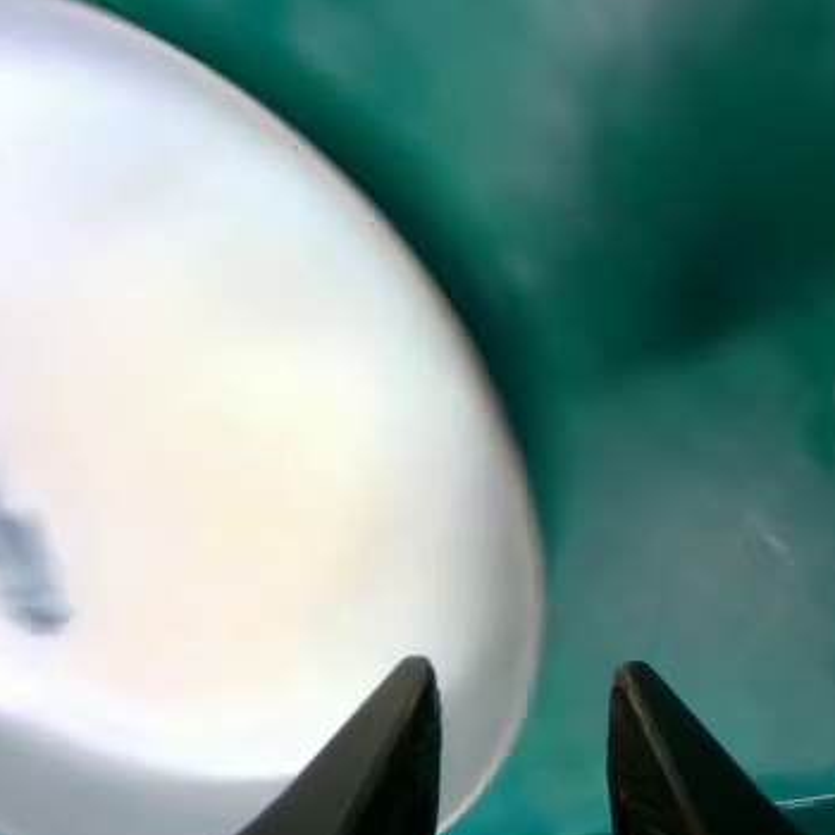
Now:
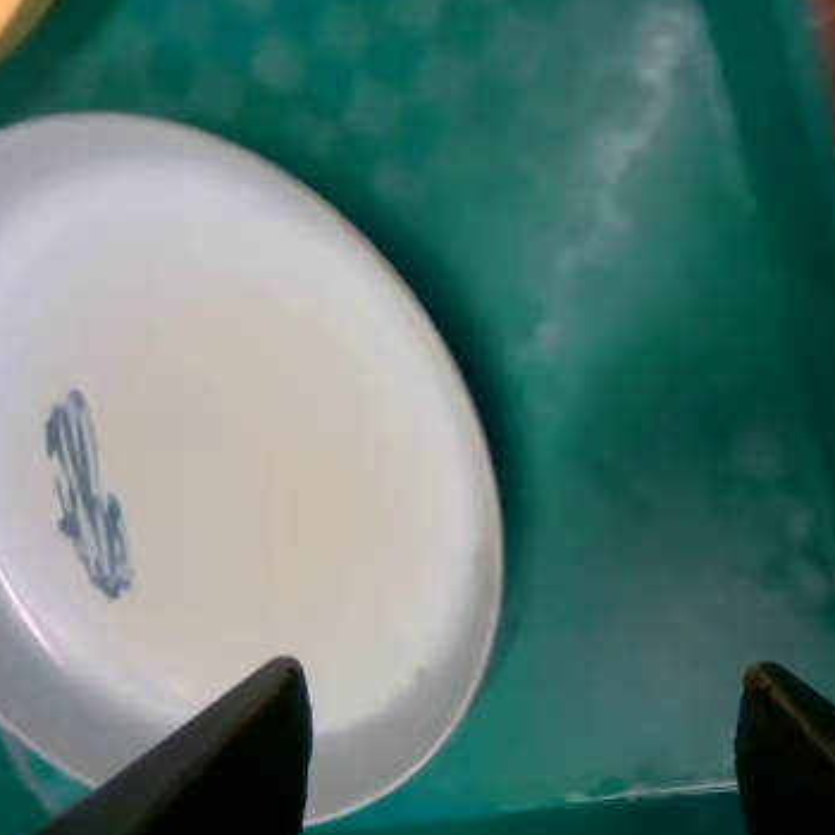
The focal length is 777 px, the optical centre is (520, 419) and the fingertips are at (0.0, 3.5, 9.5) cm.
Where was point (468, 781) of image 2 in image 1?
[510, 809]
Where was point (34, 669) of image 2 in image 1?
out of view
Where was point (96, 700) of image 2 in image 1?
[57, 755]
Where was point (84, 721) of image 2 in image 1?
[45, 779]
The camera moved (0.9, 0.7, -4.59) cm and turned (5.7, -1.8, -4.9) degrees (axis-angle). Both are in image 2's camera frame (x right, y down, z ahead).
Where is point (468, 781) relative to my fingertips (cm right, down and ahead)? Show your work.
In image 1: (510, 809)
Lens distortion: small
With the camera's turn undone = (510, 809) rotated by (-5.7, 1.8, 4.9) degrees = (496, 909)
Shift in y = 909 - 781 = 128 px
Pixels from centre = 909 - 419 = 490 px
Depth = (focal length * move down - pixels from centre * move ahead) / shift = (777 * 0.7 - 490 * (-4.59)) / 128 = (543.9 - (-2249.1)) / 128 = 2793 / 128 = 21.8 cm
Right of the camera = (x - centre x) * depth / focal length = (468 - 520) * 21.8 / 777 = -1.5 cm
Down from the camera = (y - centre y) * depth / focal length = (781 - 419) * 21.8 / 777 = 10.2 cm
From the fingertips = (right, down, depth) - fingertips = (-1.5, 10.2, 21.8) - (0.0, 3.5, 9.5) = (-1.5, 6.7, 12.3) cm
Would closing now pinch that exact spot? no
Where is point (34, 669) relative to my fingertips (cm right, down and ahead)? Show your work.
In image 1: out of view, so can't triangulate
Estimated depth ≈ 23.2 cm
Right of the camera ≈ -14.7 cm
Down from the camera ≈ 7.6 cm
From the fingertips = (right, down, depth) - fingertips = (-14.7, 7.6, 23.2) - (0.0, 3.5, 9.5) = (-14.7, 4.1, 13.7) cm
Would closing now pinch that exact spot? no
